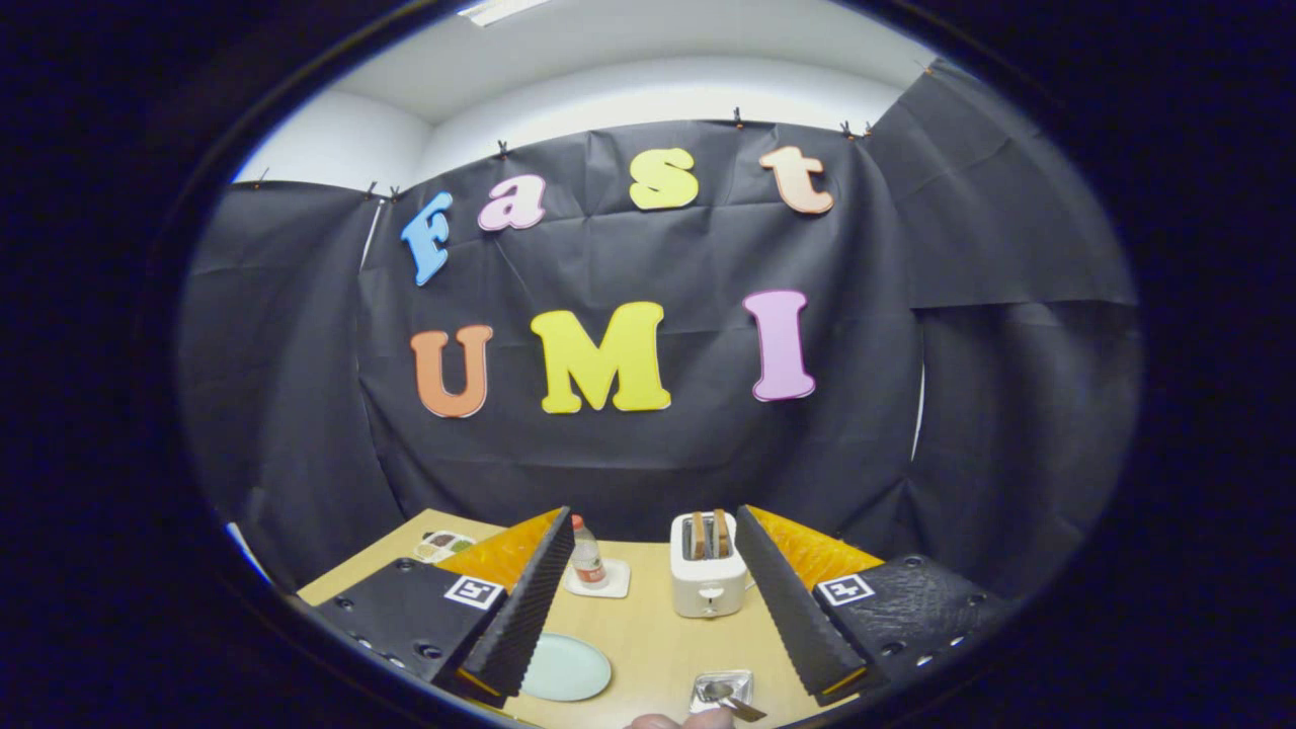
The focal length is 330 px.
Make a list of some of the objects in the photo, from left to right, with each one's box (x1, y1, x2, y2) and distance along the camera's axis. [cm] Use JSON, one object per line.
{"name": "blue letter", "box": [401, 191, 453, 287], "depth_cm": 87.8}
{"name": "orange letter", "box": [410, 325, 493, 418], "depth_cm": 85.7}
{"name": "pink letter", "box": [478, 174, 545, 231], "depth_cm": 85.5}
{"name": "yellow letter", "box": [532, 302, 670, 413], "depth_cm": 82.2}
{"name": "white square coaster", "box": [563, 559, 631, 598], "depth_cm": 59.2}
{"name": "plastic bottle", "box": [571, 514, 608, 589], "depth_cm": 49.2}
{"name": "yellow letter", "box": [629, 148, 699, 210], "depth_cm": 82.0}
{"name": "white toaster", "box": [669, 510, 747, 618], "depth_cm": 39.7}
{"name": "pink letter", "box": [743, 291, 815, 401], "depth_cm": 76.8}
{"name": "orange letter", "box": [759, 146, 833, 215], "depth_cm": 75.0}

